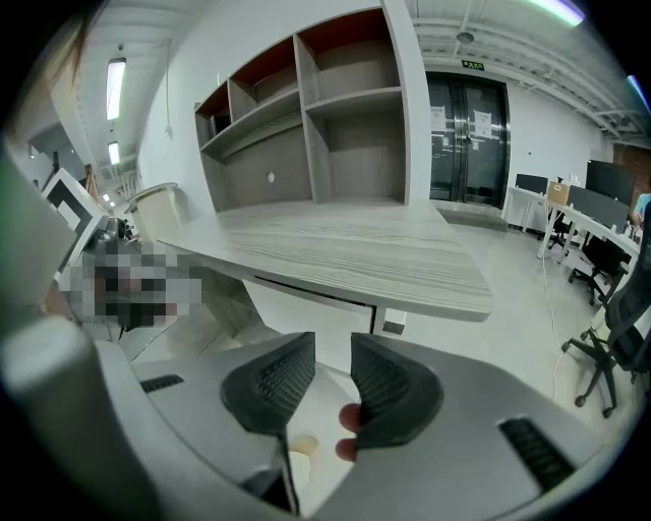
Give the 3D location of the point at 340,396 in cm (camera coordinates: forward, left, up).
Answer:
(52.3, -4.9, -58.2)

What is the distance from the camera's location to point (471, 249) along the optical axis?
1.371 metres

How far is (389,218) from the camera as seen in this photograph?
0.256 meters

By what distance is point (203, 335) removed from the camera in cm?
74.2

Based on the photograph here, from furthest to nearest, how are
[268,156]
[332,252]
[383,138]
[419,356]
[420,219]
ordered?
[268,156]
[383,138]
[420,219]
[332,252]
[419,356]

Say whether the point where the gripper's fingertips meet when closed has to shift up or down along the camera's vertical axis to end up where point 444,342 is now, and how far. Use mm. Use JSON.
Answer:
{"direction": "down", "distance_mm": 394}

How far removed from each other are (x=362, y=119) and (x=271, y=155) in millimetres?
386

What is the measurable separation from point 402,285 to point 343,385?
0.670 meters

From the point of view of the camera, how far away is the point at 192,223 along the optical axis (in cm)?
56.6

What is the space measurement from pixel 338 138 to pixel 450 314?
0.544 m

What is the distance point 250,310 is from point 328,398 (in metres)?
0.706

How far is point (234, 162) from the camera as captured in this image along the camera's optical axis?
2.030ft

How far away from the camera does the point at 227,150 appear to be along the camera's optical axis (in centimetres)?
57.7

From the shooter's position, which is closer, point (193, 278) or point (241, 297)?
point (193, 278)

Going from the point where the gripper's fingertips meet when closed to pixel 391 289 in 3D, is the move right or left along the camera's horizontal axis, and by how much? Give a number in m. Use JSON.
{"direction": "right", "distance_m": 0.053}

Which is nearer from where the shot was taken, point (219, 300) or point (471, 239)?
point (219, 300)

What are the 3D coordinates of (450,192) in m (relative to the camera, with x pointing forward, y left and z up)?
(2.213, -2.180, 1.195)

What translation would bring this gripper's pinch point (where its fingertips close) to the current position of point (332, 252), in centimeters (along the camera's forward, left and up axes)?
(5.9, -1.1, 6.0)

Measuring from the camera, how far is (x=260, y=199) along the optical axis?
2.226 feet

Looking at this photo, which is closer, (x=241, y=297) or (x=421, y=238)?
(x=421, y=238)

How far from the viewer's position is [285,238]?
0.719 feet

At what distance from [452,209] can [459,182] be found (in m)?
0.507

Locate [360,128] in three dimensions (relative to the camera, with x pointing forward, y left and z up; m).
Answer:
(0.379, -0.096, 0.396)

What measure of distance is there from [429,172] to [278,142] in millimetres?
551

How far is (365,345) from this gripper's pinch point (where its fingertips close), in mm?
35

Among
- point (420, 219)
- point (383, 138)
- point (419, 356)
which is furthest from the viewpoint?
point (383, 138)

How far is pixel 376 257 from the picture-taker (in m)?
0.146
